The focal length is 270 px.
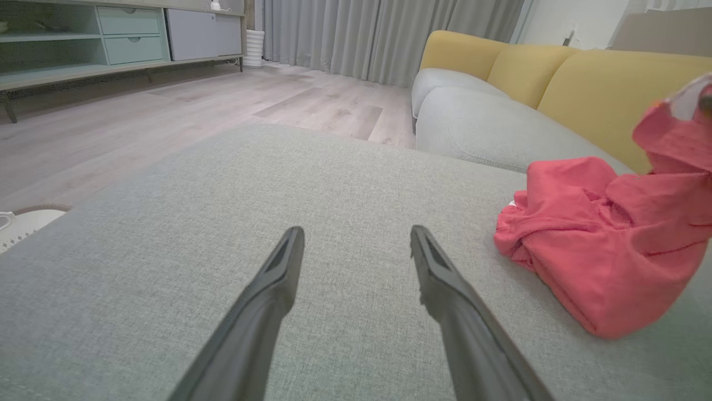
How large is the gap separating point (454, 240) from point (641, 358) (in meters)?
0.159

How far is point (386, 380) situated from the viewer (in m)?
0.162

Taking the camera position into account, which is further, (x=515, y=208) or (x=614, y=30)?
(x=614, y=30)

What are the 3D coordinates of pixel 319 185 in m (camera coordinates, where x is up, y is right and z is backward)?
(0.031, -0.041, -0.308)

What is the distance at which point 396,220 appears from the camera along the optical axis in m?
0.274

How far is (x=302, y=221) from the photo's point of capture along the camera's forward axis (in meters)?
0.255

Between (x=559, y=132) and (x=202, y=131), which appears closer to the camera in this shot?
(x=559, y=132)

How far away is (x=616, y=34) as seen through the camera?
4.554 ft

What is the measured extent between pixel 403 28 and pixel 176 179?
11.918 ft

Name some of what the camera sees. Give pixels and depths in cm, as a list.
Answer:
- garment [606, 251]: 19.4 cm

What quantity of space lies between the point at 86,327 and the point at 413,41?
379.6 cm

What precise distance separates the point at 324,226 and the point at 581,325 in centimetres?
22.1

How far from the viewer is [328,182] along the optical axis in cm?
31.7

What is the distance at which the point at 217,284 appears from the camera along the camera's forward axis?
19.4 cm

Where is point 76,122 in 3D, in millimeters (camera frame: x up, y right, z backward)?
(420, -1293, -1192)

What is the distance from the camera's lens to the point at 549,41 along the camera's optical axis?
2.123 meters

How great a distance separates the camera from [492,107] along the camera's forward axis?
40.20 inches
